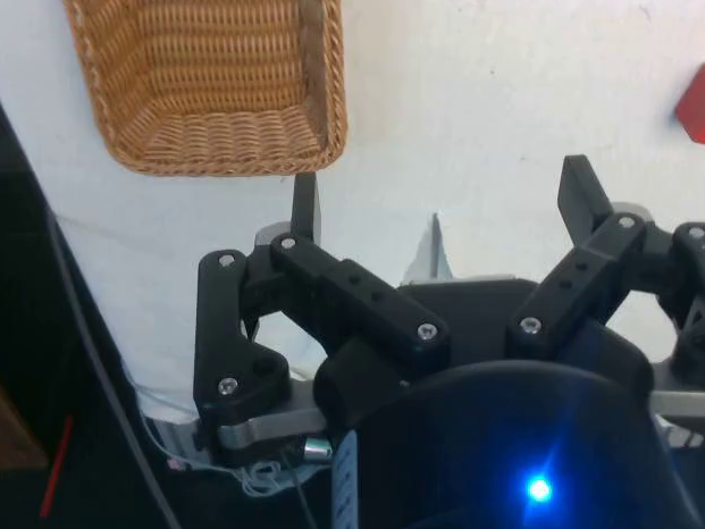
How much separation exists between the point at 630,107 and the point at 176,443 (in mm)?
779

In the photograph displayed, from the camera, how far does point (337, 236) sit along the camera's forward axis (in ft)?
2.364

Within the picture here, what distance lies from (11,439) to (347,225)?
3.356 ft

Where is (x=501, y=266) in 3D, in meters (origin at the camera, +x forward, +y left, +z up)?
(0.758, -0.163, -0.002)

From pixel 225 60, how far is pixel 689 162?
1.447 ft

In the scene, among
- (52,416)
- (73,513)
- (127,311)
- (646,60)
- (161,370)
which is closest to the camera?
(646,60)

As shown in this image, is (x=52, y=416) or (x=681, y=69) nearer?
(x=681, y=69)

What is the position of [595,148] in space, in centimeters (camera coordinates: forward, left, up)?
(64.8, -22.6, 10.8)

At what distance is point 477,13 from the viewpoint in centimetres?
55.2

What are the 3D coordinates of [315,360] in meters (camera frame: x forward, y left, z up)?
(0.873, 0.048, -0.122)

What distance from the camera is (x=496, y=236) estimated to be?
28.59 inches

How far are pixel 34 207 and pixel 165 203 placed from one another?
0.798 metres

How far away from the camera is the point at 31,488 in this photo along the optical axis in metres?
1.430

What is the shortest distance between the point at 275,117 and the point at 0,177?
91.3cm

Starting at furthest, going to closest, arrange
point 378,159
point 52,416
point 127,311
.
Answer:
point 52,416, point 127,311, point 378,159

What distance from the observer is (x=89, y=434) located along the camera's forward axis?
1.488 meters

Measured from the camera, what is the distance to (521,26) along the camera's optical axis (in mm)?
561

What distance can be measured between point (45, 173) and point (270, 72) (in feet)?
0.805

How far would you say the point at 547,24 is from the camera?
1.837ft

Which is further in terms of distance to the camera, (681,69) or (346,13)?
(681,69)

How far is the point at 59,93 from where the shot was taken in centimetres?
59.4

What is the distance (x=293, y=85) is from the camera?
1.898 feet
